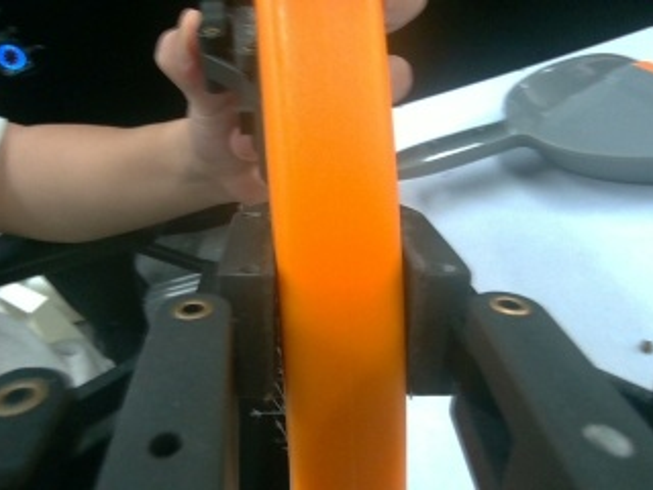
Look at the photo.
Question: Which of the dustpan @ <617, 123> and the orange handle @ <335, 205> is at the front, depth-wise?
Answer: the orange handle

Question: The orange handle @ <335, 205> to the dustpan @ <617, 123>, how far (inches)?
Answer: 13.8 in

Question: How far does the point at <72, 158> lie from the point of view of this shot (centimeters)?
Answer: 32.8 cm

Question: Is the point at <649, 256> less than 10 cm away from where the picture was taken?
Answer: nope

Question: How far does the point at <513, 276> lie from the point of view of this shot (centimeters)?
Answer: 26.5 cm

